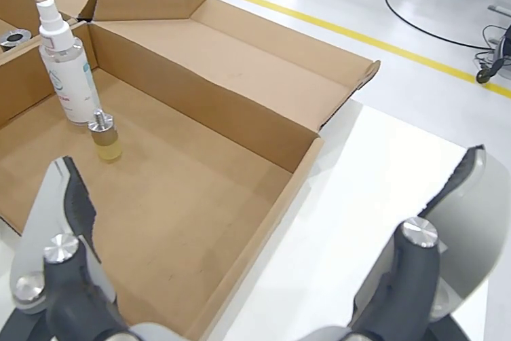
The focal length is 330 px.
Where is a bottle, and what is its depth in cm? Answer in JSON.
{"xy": [62, 51], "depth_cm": 31.1}
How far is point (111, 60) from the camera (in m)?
0.426
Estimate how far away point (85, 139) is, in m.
0.367
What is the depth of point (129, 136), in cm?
37.6
